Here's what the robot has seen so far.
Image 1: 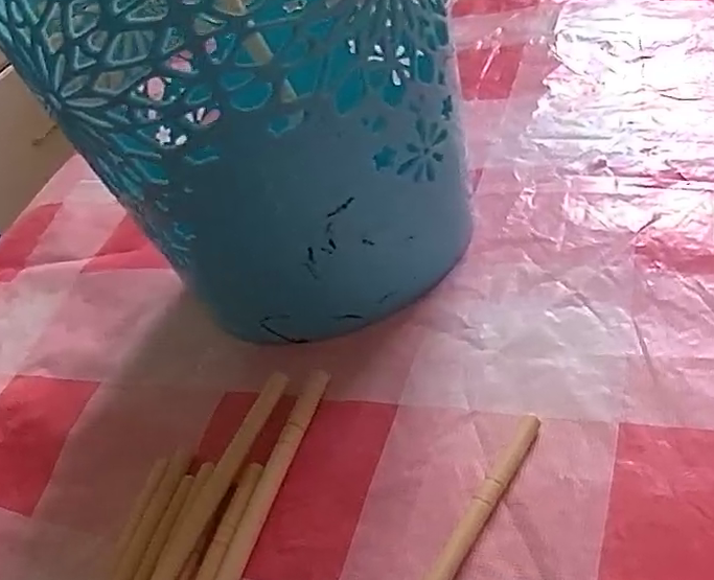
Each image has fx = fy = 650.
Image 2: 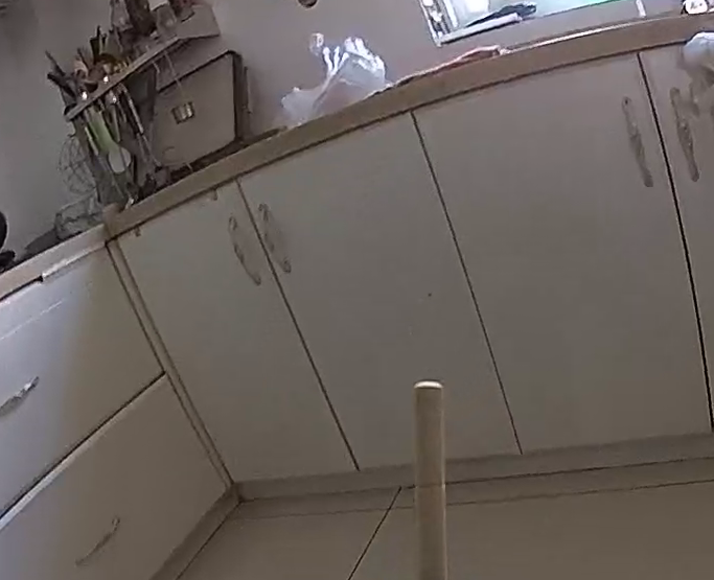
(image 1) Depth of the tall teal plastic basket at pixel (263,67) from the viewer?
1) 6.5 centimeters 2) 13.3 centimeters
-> 2)
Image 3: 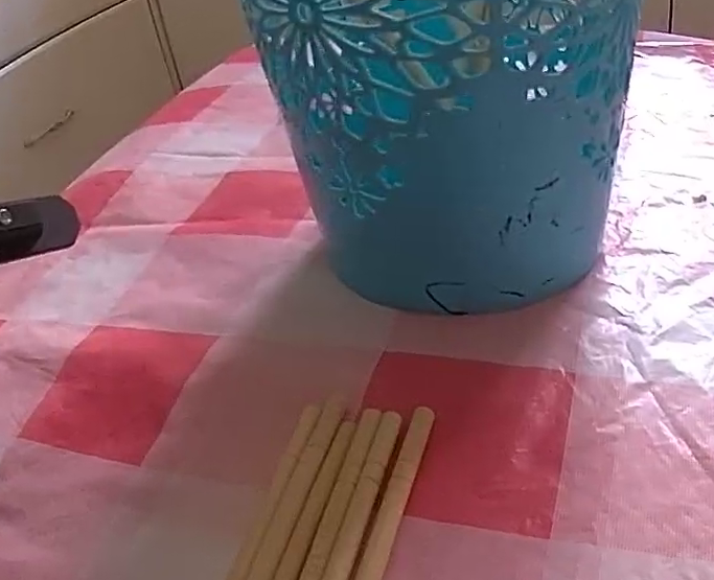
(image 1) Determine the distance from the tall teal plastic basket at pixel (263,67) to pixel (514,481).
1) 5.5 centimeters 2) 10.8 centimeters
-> 2)
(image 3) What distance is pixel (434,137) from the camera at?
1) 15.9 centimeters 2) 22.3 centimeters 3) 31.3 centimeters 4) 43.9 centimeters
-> 1)
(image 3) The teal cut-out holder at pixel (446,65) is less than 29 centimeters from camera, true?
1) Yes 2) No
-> 1)
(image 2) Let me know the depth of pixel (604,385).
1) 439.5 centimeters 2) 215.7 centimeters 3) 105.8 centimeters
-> 3)
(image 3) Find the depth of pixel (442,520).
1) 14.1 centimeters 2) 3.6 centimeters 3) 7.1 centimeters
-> 1)
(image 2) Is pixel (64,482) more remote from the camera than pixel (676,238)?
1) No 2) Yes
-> 2)
